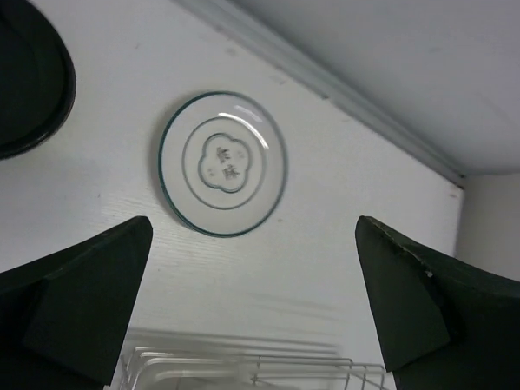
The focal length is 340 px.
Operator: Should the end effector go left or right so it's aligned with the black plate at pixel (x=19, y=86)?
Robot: Left
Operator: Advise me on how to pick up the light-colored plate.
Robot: Grip it gently by the rim and keep it level, since it may be breakable.
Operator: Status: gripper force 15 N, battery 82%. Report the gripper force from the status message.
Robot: The gripper force is 15 N.
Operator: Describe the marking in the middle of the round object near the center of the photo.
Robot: a flower-shaped outline with small characters inside
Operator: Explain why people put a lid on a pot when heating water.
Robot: A lid traps heat and steam, so the water boils faster and uses less energy.
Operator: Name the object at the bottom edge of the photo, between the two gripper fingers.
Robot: a wire rack
